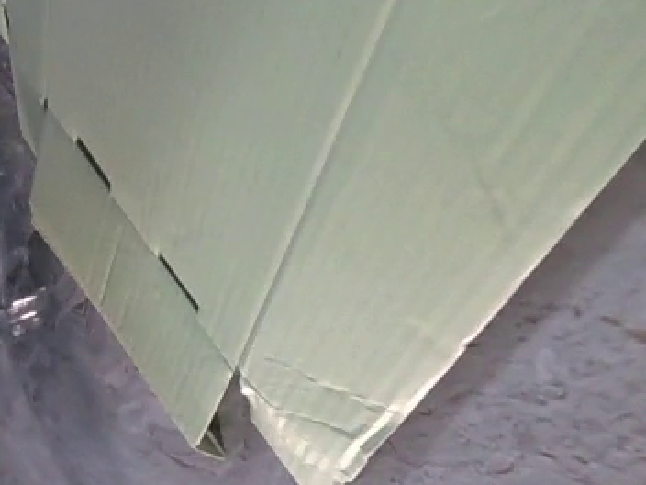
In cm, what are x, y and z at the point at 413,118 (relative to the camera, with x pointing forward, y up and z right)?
(11.1, 1.9, 1.4)

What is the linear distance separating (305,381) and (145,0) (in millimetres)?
90

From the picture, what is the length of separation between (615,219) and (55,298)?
0.286 m

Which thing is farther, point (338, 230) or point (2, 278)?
point (2, 278)

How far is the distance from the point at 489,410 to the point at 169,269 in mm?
93

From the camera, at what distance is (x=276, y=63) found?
0.131 meters

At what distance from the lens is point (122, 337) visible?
218 millimetres

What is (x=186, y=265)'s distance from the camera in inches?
7.05

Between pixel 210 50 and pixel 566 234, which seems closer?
pixel 566 234

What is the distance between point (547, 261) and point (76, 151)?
5.63 inches

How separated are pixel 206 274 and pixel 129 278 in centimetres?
4.0

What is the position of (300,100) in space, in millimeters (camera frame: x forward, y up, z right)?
(128, 25, -4)

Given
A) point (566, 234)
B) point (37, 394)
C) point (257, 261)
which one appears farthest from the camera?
point (37, 394)

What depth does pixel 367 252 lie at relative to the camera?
0.128m

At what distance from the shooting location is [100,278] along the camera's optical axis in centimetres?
21.6

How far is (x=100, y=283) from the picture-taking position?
218 mm

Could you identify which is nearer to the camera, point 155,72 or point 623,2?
point 623,2

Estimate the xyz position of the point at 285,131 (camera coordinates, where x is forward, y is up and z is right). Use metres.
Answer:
(0.134, 0.020, -0.007)

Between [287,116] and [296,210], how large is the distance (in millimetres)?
18

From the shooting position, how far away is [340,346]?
5.63 inches

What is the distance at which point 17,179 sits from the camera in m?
0.318

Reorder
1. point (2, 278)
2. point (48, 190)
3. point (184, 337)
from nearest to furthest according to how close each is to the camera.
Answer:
1. point (184, 337)
2. point (48, 190)
3. point (2, 278)

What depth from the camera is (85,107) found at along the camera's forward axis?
198 millimetres
